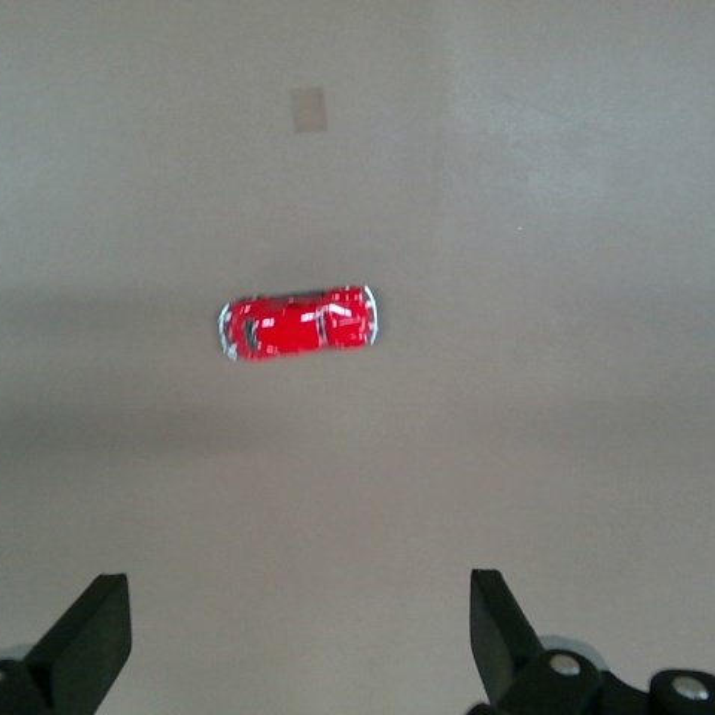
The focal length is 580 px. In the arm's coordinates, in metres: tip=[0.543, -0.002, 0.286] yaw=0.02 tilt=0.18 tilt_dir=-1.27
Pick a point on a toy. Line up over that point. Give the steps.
Toy: pixel (300, 323)
Going straight down, the gripper lands at: (305, 351)
Offset right in the image: about -0.004 m
Offset up in the image: about 0.021 m
Image right, in the arm's axes = (cos(yaw), sin(yaw)) = (cos(0.02), sin(0.02)) = (1.000, 0.020)
Image up, in the arm's axes = (-sin(yaw), cos(yaw)) = (-0.020, 1.000)
Move = offset right * image right + offset up * image up = -0.004 * (1.000, 0.020) + 0.021 * (-0.020, 1.000) = (-0.004, 0.021) m
Goal = tip + move = (0.543, -0.002) + (-0.004, 0.021) = (0.539, 0.019) m
Length of the move = sqrt((-0.004)^2 + 0.021^2) = 0.021 m
Lined up already (within 0.02 m)? 0.021 >= 0.02, so no
